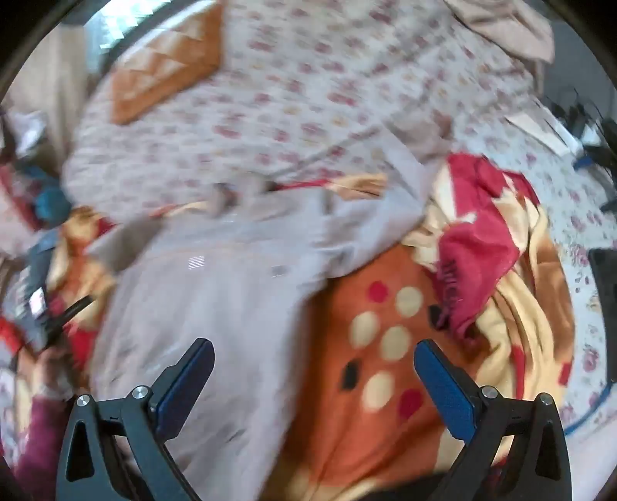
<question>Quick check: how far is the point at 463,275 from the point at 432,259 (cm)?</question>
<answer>6.1 centimetres</answer>
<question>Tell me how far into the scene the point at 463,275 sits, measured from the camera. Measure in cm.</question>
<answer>24.0 centimetres</answer>
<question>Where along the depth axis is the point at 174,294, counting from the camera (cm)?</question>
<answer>32.9 centimetres</answer>
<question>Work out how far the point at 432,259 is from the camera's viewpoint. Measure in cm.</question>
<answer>29.5 centimetres</answer>
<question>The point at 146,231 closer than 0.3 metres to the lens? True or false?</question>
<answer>false</answer>
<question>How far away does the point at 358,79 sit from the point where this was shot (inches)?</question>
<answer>14.9 inches</answer>
